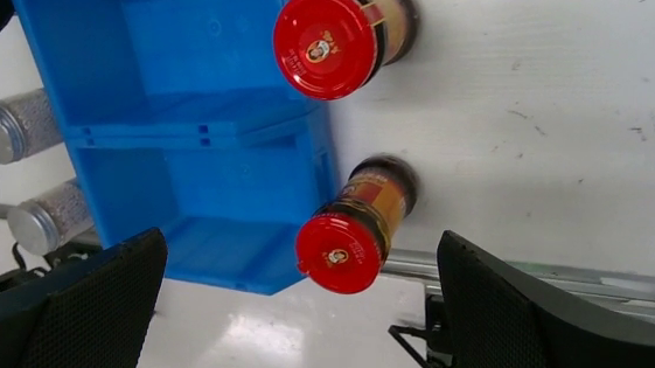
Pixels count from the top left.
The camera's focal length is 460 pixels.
1. Find the depth of the blue bin at 194,144.
Options: 378 millimeters | 606 millimeters | 237 millimeters | 148 millimeters
378 millimeters
2. the red cap at 336,249 broader than 100 millimeters
Options: No | Yes
No
